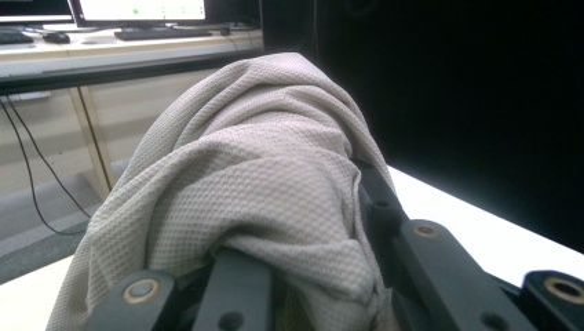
Q1. Could you estimate how far point (513, 73) is from the camera? Use mm. Digits only.
A1. 1010

Q2. Report the depth value at point (61, 217). Use mm. Digits only.
A2. 1324

Q3. Between point (529, 164) and point (423, 91), what's the distance? Use mm. Digits only.
A3. 473

Q4. Check whether point (101, 255) lies at a greater depth than point (423, 91).
A4. no

Q5. Point (529, 164) or point (362, 217): which one is nearer the camera?
A5. point (362, 217)

